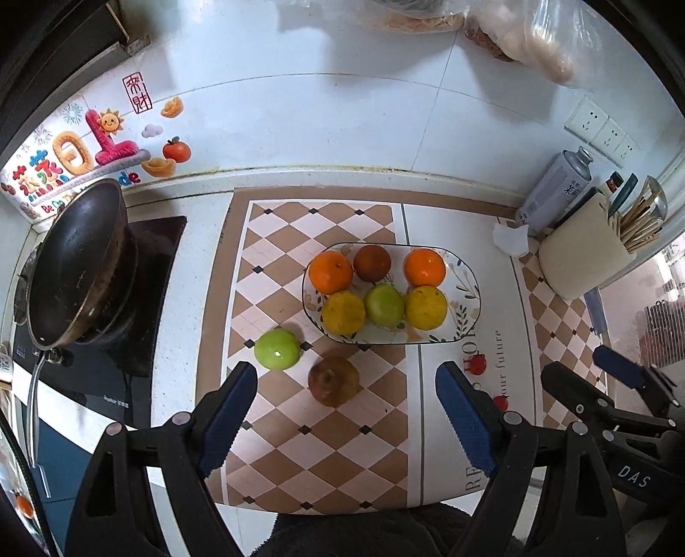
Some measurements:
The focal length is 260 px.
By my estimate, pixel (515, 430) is 64 millimetres from the camera.
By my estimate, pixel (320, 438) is 324 millimetres from the camera.
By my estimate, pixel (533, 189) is 464 millimetres from the camera.
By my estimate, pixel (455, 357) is 380 millimetres from the camera.
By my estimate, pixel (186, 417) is 70 millimetres from the camera.
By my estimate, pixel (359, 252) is 376 millimetres from the camera.
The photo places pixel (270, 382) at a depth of 349 millimetres.
